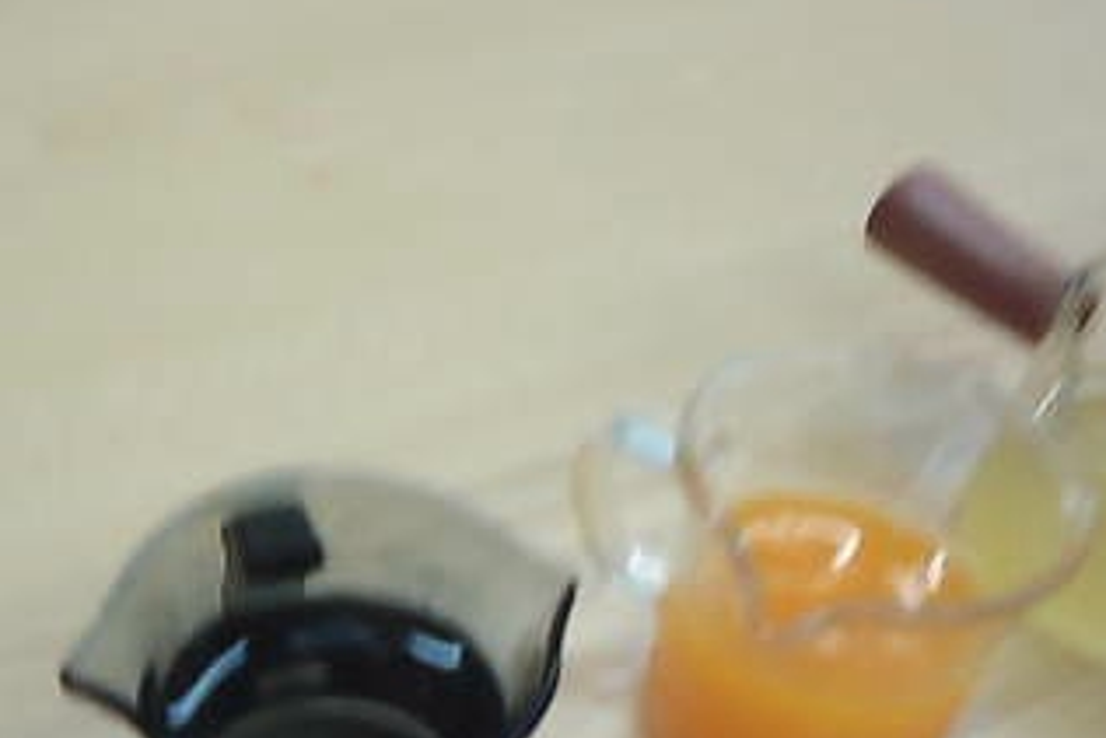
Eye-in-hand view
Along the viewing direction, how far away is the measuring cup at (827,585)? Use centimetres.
24 cm or so.

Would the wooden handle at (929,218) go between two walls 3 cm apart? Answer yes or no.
yes

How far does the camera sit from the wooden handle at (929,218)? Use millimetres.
Around 308 mm.

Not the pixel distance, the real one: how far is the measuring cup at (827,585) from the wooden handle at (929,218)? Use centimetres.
Approximately 10 cm.

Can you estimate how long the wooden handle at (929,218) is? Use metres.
0.04 m.

